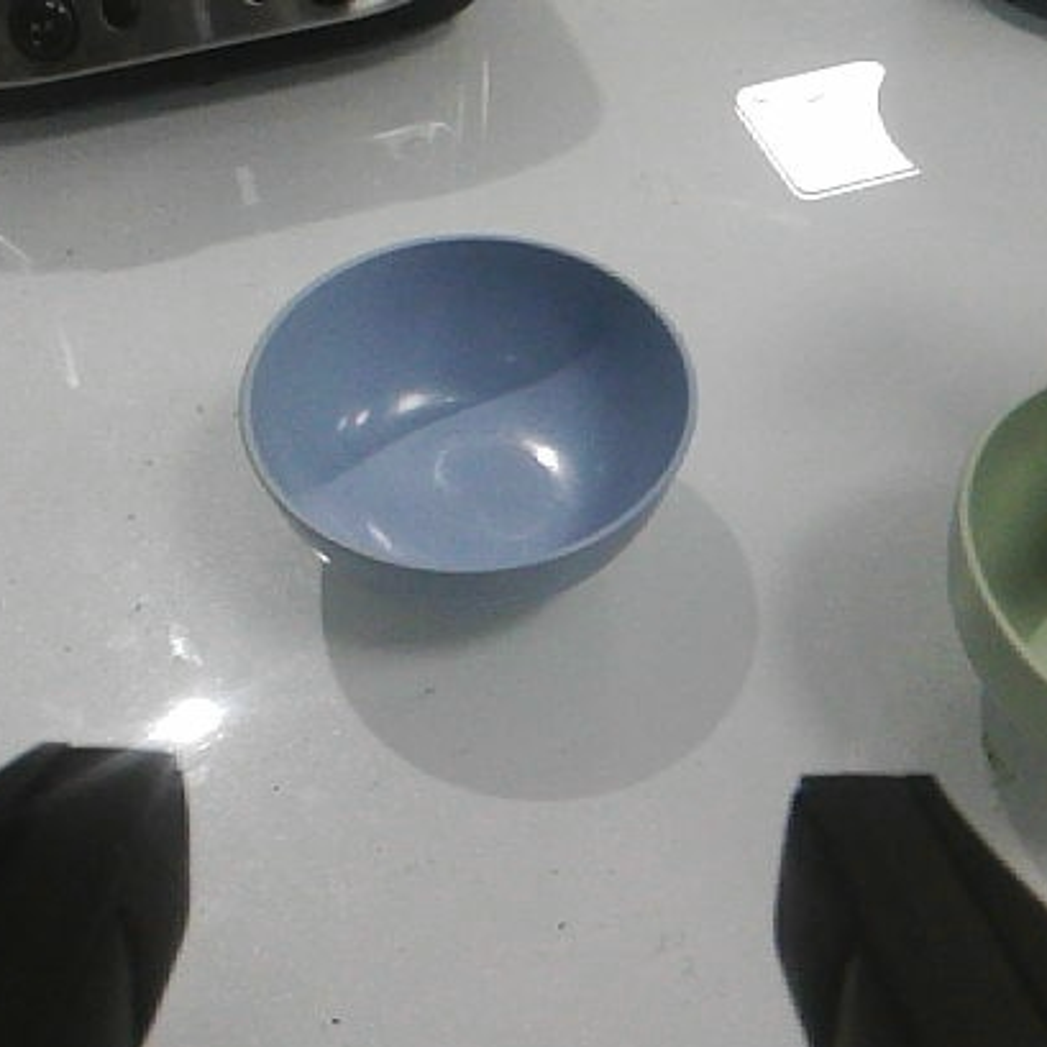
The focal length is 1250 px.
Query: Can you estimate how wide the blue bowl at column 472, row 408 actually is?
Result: 131 millimeters wide.
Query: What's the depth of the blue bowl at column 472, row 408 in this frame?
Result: Depth: 432 millimeters.
